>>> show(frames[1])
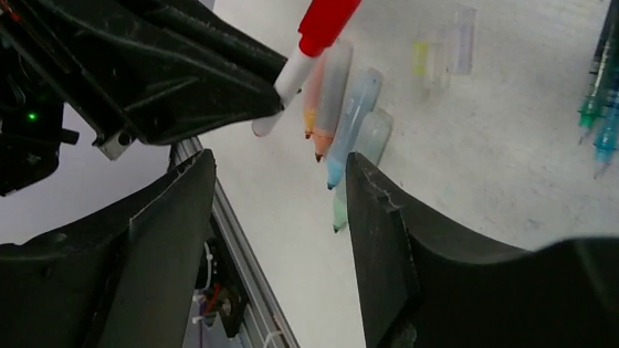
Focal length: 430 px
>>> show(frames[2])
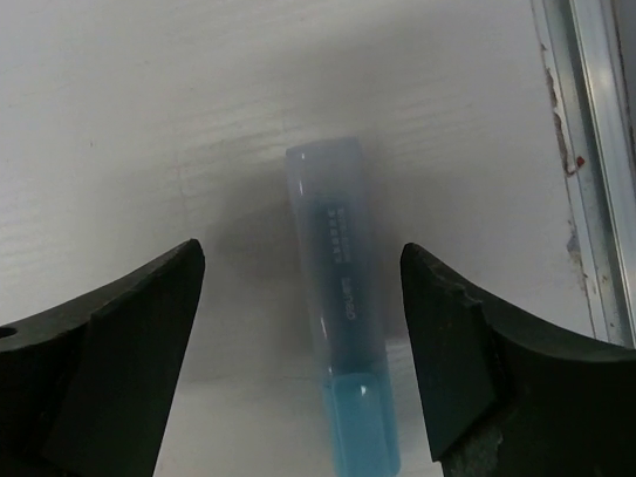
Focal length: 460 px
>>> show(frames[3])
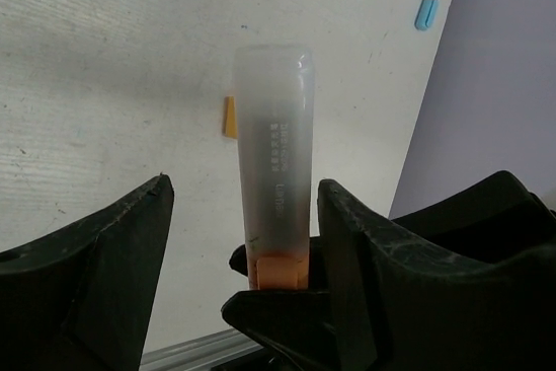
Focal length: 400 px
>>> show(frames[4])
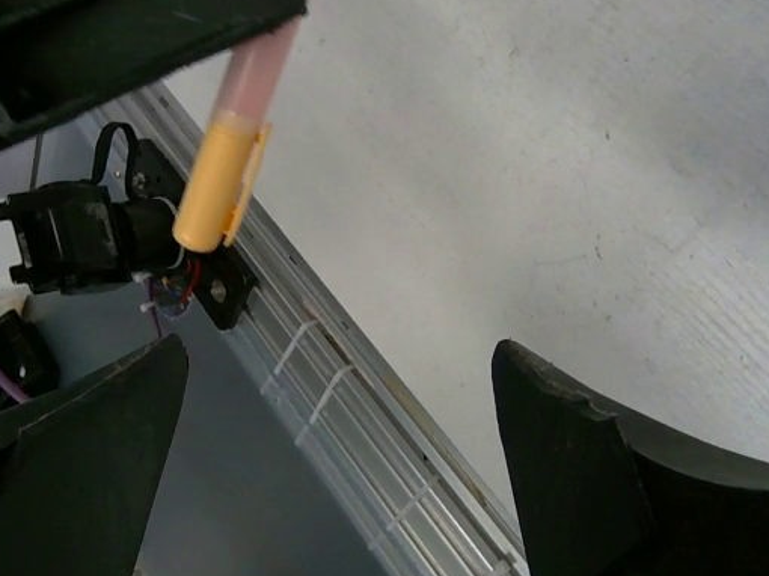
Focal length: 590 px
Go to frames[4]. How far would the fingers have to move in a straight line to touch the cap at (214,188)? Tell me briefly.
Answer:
About 6.4 cm straight-line.
